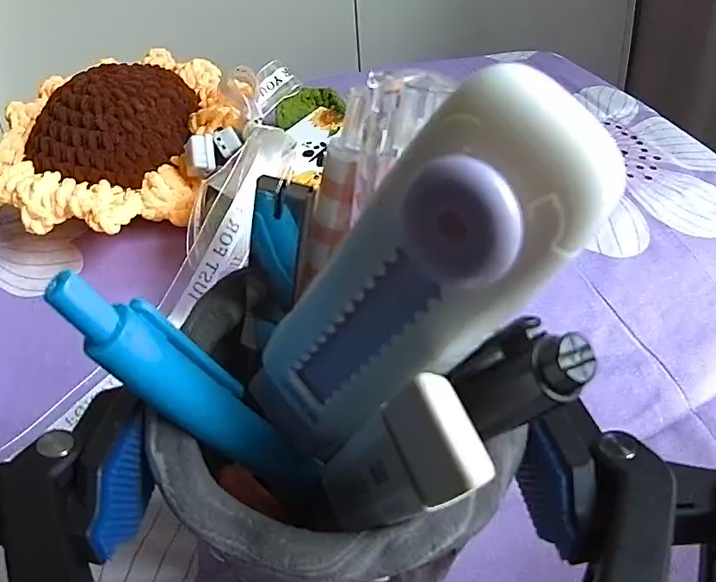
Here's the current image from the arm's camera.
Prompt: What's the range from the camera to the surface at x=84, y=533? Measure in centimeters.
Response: 6.5 cm

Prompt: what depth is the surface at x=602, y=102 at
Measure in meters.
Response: 0.429 m

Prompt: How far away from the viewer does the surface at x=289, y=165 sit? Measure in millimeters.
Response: 285 mm

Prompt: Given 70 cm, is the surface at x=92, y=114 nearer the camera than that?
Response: yes

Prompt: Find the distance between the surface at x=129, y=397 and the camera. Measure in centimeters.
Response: 9.3 cm

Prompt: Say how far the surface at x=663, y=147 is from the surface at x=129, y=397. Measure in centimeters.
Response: 42.5 cm

